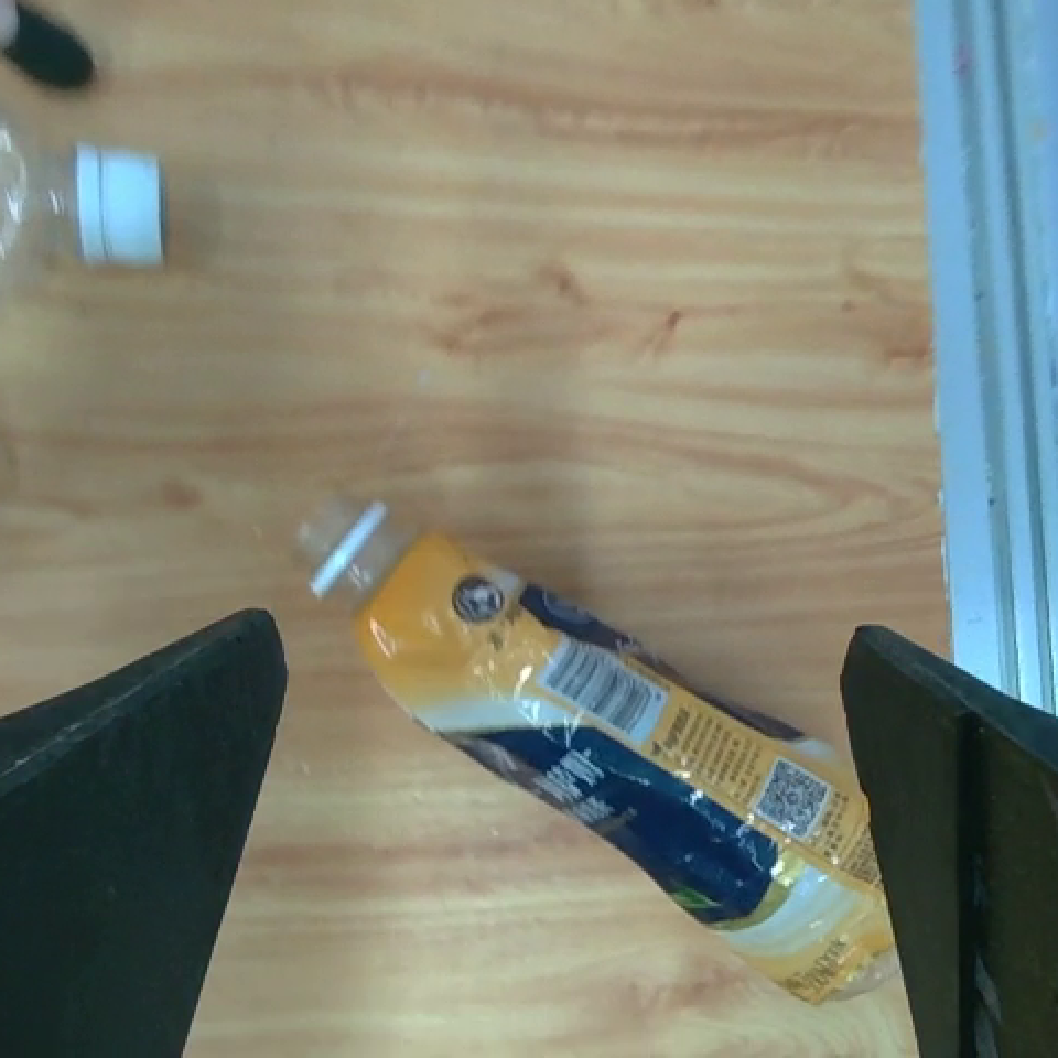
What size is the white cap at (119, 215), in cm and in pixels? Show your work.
True size ~ 3.1 cm
Endpoints: (119, 150), (119, 263)
Apparent size = 263 - 150 = 113 px
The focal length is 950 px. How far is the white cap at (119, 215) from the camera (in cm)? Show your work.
Distance from the camera = focal length * true size / apparent size = 950 * 3.1 / 113 = 26.1 cm
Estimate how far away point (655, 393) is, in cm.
32.7
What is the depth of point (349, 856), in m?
0.292
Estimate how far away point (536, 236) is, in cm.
32.2
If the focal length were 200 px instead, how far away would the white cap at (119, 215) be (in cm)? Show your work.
Distance from the camera = focal length * true size / apparent size = 200 * 3.1 / 113 = 5.5 cm
